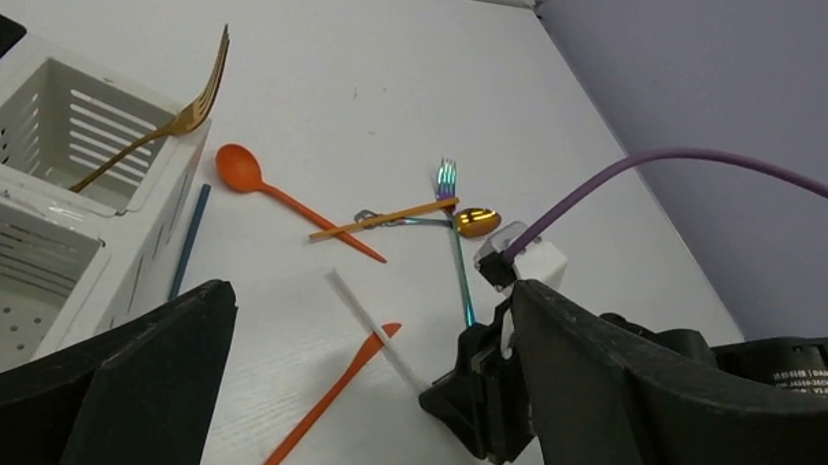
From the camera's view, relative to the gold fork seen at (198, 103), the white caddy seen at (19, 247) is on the left.
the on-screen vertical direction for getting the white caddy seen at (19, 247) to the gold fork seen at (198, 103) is up
